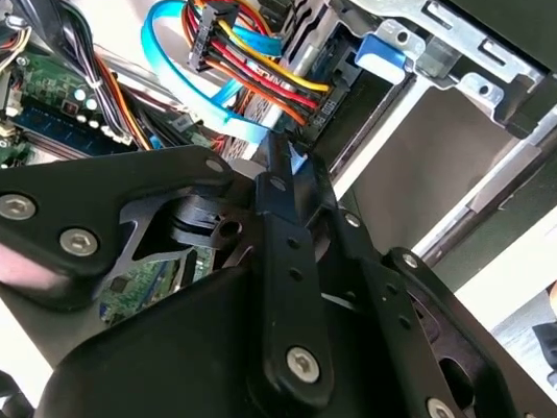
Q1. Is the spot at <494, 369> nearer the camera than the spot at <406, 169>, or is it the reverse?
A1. the spot at <494, 369>

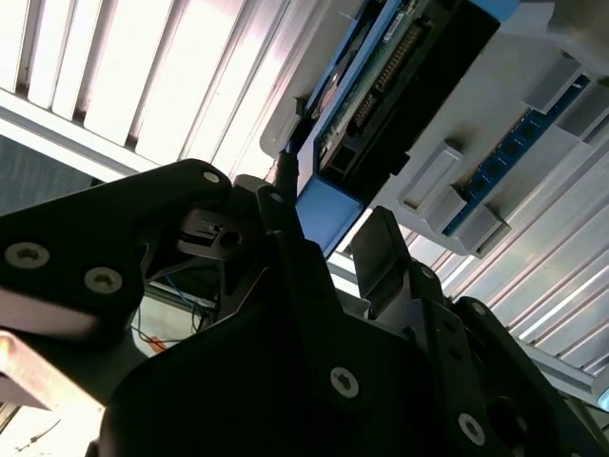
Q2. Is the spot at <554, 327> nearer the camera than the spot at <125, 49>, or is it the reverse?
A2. the spot at <125, 49>

